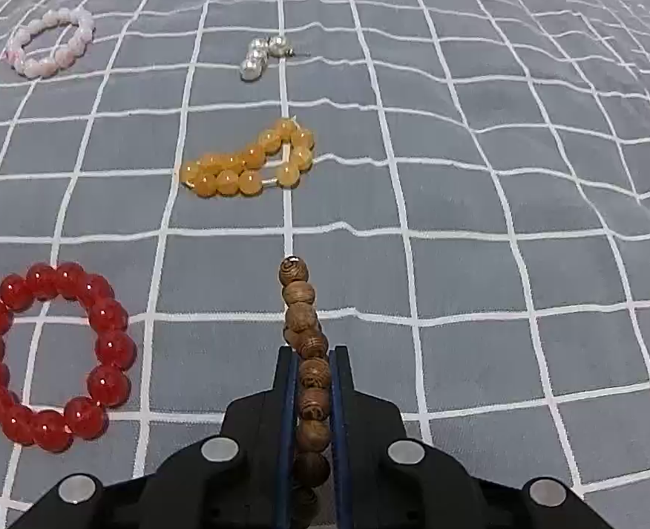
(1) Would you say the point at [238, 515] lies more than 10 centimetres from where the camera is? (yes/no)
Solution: no
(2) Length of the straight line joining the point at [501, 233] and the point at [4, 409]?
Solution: about 21 centimetres
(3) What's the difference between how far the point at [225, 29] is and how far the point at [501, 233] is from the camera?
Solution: about 6 centimetres
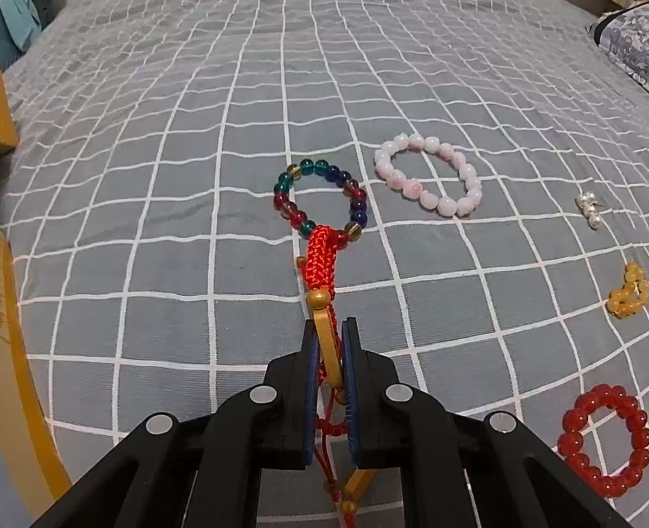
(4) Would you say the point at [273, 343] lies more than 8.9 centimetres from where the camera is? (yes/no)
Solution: yes
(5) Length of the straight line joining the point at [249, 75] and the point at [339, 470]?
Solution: about 34 centimetres
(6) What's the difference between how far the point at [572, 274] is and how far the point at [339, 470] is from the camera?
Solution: about 5 centimetres
